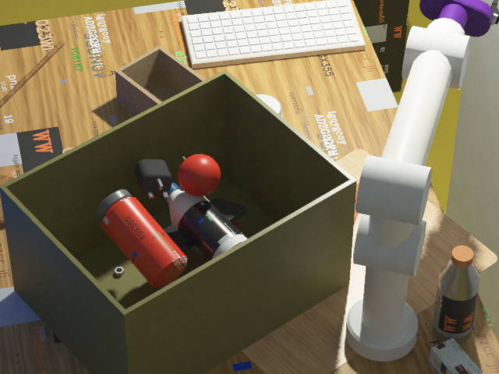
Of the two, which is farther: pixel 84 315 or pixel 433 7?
pixel 433 7

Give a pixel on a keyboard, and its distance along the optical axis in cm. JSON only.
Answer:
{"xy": [271, 33], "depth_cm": 287.8}

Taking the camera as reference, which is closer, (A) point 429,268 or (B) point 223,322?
(B) point 223,322

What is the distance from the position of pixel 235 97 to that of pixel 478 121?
85.5cm

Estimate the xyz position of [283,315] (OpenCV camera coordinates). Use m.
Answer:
(0.049, 0.187, 2.421)

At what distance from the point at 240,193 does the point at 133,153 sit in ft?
0.75

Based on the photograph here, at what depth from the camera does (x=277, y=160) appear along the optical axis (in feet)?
8.16

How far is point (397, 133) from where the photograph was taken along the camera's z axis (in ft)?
7.39

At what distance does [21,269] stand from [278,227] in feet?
1.31

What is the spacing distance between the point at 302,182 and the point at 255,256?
0.21m

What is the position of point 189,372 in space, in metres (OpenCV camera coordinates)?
(-0.085, 0.260, 2.343)

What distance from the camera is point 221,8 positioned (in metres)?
2.95

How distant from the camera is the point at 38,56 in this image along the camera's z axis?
2858 mm

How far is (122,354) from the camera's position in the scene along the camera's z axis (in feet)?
7.32

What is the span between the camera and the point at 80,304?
7.462ft

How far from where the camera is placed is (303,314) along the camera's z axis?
245.1 cm

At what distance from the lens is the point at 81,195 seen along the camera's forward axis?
8.013 feet
